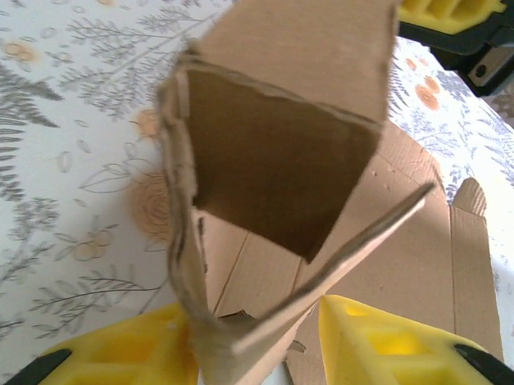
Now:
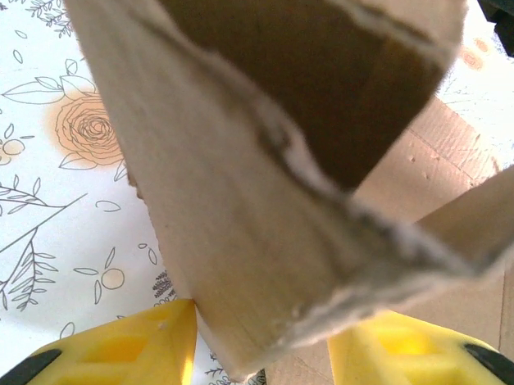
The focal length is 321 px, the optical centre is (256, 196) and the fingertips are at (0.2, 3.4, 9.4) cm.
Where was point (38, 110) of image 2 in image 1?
[115, 197]
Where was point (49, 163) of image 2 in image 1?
[137, 248]
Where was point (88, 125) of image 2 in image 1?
[158, 206]
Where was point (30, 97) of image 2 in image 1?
[105, 186]
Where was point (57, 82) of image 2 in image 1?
[123, 167]
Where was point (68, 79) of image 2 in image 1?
[131, 163]
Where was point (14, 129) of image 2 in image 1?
[99, 221]
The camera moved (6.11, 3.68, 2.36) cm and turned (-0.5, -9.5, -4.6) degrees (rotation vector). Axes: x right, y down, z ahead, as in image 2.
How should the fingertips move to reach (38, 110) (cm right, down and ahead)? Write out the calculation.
Match in image 1: (115, 197)
Lens distortion: small
Without the rotation = (115, 197) rotated by (0.5, 9.5, 4.6) degrees = (175, 186)
Shift in x = 175 - 38 = 137 px
Pixels from centre = 175 - 256 = -81 px
Depth = (focal length * move right - pixels from centre * move ahead) / shift = (321 * 6.11 - (-81) * 2.36) / 137 = (1961.31 - (-191.16)) / 137 = 2152.47 / 137 = 15.7 cm
Right of the camera ~ -10.8 cm
Down from the camera ~ -4.3 cm
From the fingertips = (right, down, depth) - fingertips = (-10.8, -4.3, 15.7) - (0.2, 3.4, 9.4) = (-11.0, -7.7, 6.3) cm
Between the fingers? no
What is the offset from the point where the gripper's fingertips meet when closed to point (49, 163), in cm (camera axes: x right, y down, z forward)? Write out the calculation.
Match in image 1: (137, 248)
Lens distortion: small
Without the rotation = (137, 248) rotated by (0.5, 9.5, 4.6) degrees = (191, 236)
Shift in x = 191 - 49 = 142 px
Pixels from centre = 191 - 256 = -65 px
Depth = (focal length * move right - pixels from centre * move ahead) / shift = (321 * 6.11 - (-65) * 2.36) / 142 = (1961.31 - (-153.4)) / 142 = 2114.71 / 142 = 14.9 cm
Right of the camera = (x - centre x) * depth / focal length = (49 - 256) * 14.9 / 321 = -9.6 cm
Down from the camera = (y - centre y) * depth / focal length = (163 - 196) * 14.9 / 321 = -1.5 cm
From the fingertips = (right, down, depth) - fingertips = (-9.6, -1.5, 14.9) - (0.2, 3.4, 9.4) = (-9.8, -4.9, 5.5) cm
Between the fingers? no
